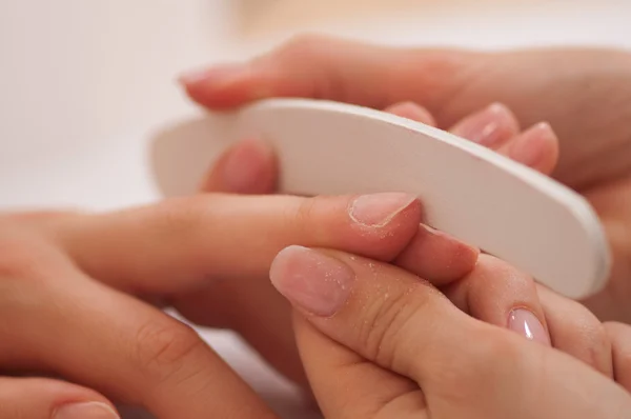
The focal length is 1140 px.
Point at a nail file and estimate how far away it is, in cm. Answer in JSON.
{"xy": [413, 168], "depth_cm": 33.8}
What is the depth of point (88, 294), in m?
0.399
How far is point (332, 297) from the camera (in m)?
0.350
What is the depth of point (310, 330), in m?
0.368
